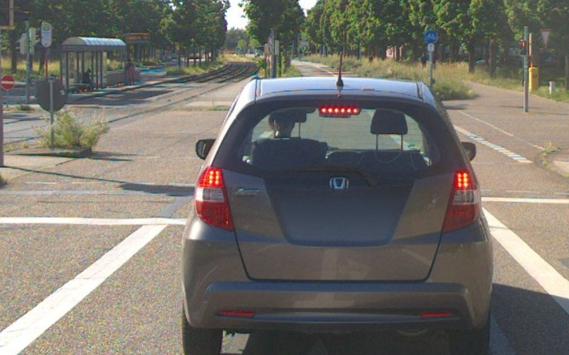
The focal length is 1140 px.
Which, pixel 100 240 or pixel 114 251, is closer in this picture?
pixel 114 251

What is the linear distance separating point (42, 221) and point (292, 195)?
7.05m

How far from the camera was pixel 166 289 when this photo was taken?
28.1 feet

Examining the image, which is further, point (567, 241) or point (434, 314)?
point (567, 241)

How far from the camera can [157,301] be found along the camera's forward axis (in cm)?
801

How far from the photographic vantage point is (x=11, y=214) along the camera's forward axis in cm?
1307

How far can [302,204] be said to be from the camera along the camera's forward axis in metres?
5.83

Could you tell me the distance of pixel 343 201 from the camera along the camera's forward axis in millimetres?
5860

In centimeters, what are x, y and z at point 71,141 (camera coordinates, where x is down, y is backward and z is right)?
(-70, -2305, -423)

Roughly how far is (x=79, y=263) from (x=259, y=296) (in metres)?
4.18

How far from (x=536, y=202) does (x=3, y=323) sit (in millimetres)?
8944

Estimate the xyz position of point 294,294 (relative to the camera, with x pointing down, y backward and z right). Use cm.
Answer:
(55, -572, 5)

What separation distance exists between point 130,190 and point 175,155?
681 centimetres

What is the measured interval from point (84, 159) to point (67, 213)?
28.0 ft

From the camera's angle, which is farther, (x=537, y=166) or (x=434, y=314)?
(x=537, y=166)

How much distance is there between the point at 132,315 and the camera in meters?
7.56

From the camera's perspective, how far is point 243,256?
5747 mm

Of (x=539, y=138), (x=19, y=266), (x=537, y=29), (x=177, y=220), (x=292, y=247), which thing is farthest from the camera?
(x=537, y=29)

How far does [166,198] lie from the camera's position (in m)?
14.8

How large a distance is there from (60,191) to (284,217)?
33.7 ft

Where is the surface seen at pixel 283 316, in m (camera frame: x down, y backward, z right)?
(0.65, -5.72, 0.00)

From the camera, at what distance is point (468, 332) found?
600cm

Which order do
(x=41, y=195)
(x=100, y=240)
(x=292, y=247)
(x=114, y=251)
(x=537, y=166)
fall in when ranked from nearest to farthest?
(x=292, y=247), (x=114, y=251), (x=100, y=240), (x=41, y=195), (x=537, y=166)
